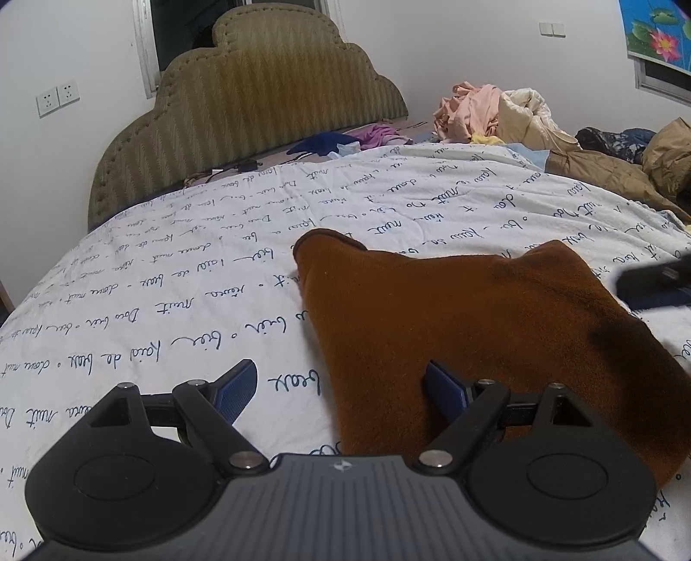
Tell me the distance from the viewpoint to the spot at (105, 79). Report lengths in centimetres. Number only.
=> 77.0
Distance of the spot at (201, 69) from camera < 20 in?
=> no
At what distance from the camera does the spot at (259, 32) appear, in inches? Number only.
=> 44.2
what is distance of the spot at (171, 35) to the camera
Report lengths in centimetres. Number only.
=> 93.4
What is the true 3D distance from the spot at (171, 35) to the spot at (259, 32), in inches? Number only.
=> 16.3
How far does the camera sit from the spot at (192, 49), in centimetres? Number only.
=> 94.7
